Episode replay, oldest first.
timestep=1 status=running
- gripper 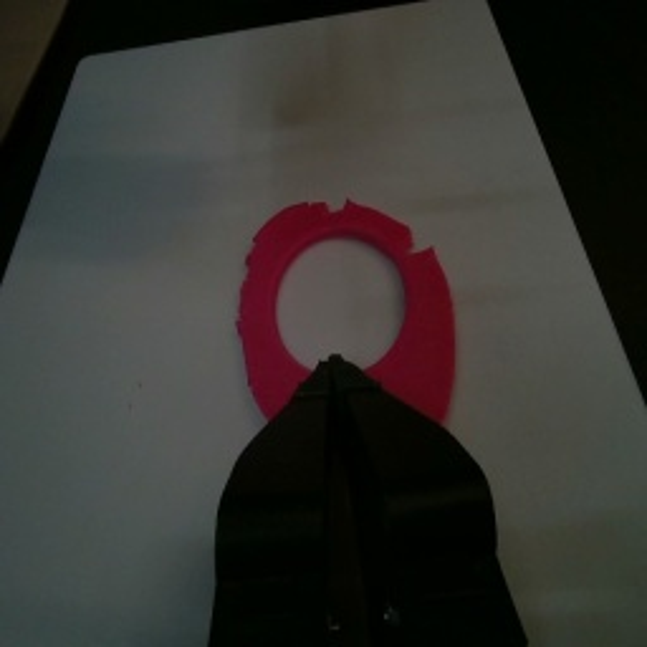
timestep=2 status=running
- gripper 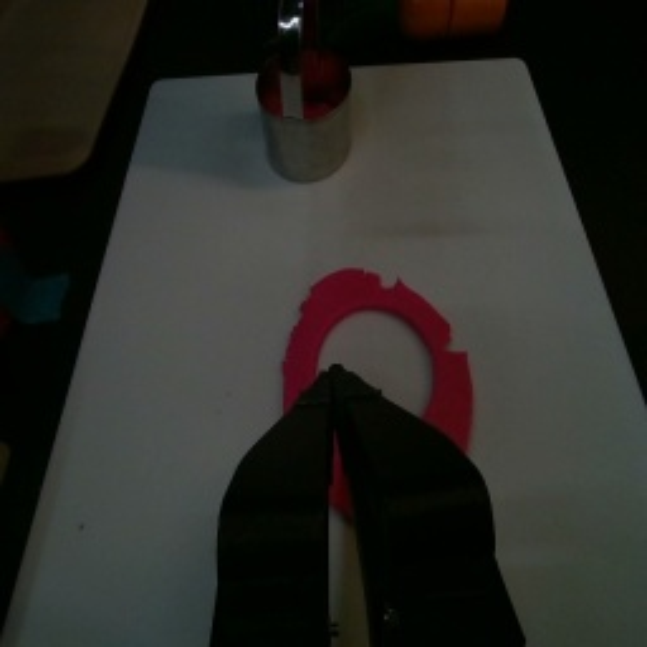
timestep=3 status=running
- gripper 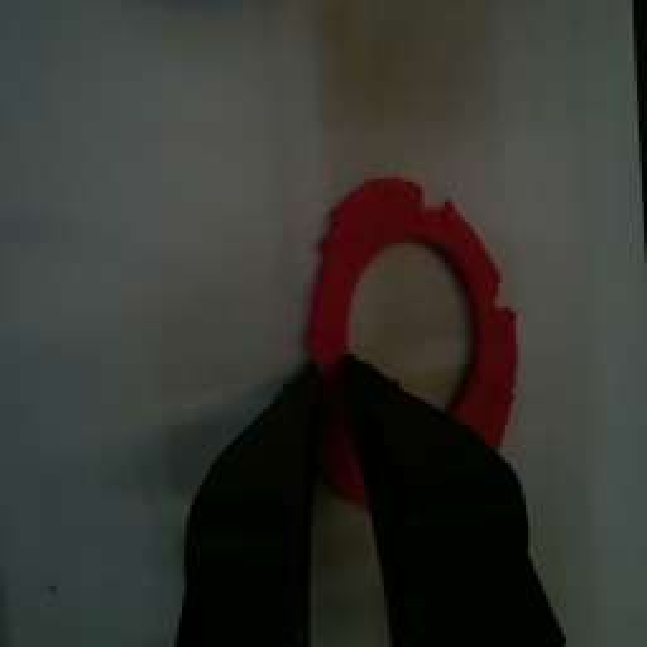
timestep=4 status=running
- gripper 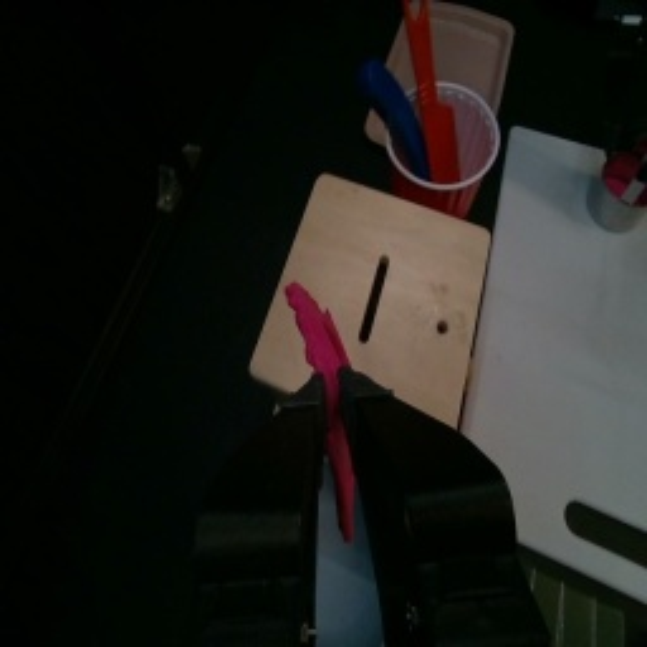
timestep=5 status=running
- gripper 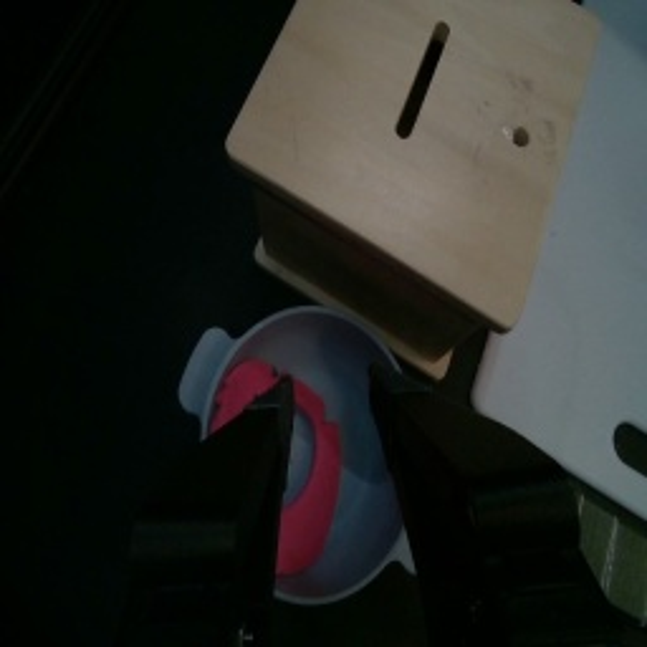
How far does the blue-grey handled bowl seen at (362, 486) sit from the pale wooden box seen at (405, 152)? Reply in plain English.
Just about 16.2 centimeters.
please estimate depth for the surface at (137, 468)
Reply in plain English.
Roughly 27.1 centimeters.
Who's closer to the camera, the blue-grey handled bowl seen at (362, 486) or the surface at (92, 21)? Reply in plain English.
The blue-grey handled bowl seen at (362, 486) is nearer.
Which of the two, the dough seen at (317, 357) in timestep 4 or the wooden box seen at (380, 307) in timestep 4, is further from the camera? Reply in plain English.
It's the wooden box.
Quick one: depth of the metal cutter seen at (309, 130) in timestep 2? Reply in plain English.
23.6 centimeters from the camera.
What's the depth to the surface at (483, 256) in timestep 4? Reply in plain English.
Depth: 31.3 centimeters.
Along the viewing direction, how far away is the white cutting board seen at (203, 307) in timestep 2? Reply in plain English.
Roughly 21.8 centimeters from the viewpoint.
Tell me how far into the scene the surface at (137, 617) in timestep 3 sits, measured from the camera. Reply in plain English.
The camera is 13.8 centimeters from the surface at (137, 617) in timestep 3.
